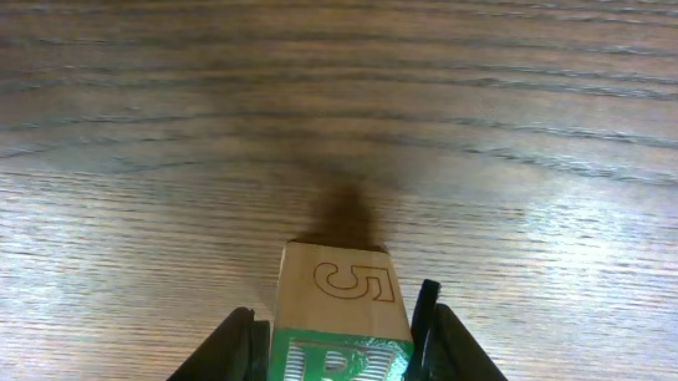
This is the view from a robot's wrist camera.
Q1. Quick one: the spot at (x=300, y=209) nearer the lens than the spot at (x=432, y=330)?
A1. no

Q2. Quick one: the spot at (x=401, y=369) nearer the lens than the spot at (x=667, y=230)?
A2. yes

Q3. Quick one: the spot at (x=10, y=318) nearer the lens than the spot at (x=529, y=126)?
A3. no

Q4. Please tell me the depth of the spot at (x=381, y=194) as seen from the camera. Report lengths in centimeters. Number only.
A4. 10.4

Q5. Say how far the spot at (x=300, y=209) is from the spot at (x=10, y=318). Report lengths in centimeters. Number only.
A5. 9.9

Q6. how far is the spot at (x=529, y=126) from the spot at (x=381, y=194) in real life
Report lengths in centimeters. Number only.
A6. 3.8

